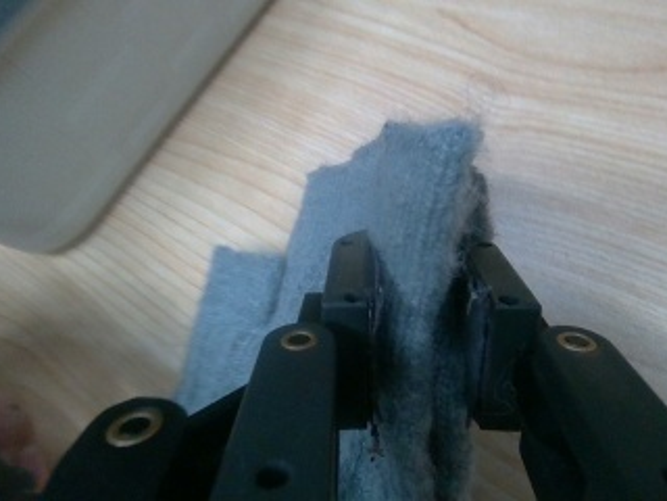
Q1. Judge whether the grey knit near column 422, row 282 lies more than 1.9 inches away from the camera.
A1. yep

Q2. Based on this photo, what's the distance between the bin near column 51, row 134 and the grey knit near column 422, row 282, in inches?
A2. 6.4

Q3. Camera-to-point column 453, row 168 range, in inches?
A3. 3.6

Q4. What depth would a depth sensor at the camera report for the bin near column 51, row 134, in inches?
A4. 7.1

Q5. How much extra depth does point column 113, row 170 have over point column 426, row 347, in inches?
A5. 4.8

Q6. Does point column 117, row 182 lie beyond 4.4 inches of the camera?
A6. yep

